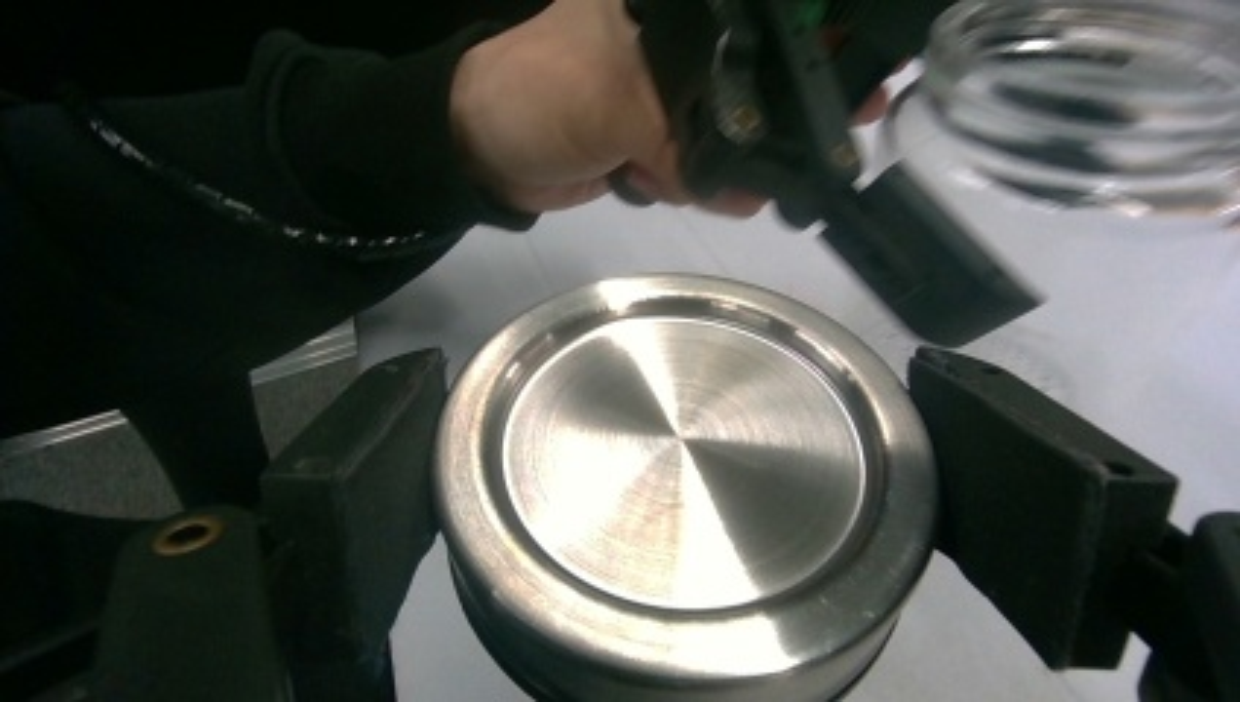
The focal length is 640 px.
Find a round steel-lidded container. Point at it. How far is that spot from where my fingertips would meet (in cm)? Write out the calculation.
Where the fingertips would meet: at (669, 387), depth ≈ 11.2 cm
Round steel-lidded container: at (685, 495), depth ≈ 8.1 cm
Ahead = object depth − fingertip depth = 8.1 − 11.2 = -3.1 cm
Right of the fingertips ≈ 0.0 cm
Down from the fingertips ≈ 1.2 cm
Distance = √(ahead² + right² + down²) = √((-3.1)² + 0.0² + 1.2²) = 3.3 cm
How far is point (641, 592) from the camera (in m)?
0.07
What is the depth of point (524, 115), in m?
0.19
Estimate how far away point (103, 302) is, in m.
0.26
